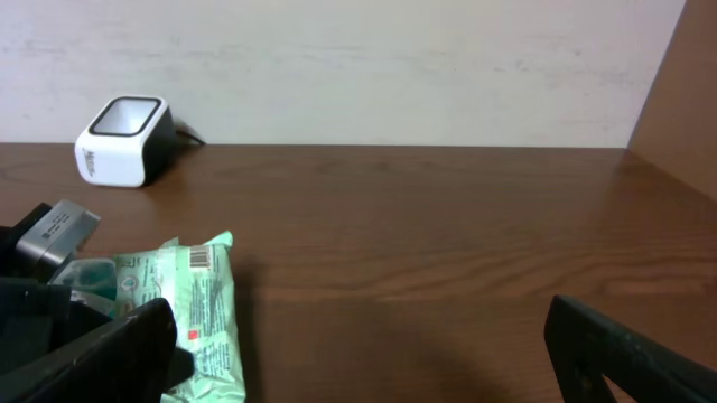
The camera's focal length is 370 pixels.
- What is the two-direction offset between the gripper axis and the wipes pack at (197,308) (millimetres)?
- Left 104mm / down 92mm.
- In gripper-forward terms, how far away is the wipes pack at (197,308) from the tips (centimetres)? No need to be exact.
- 11cm.
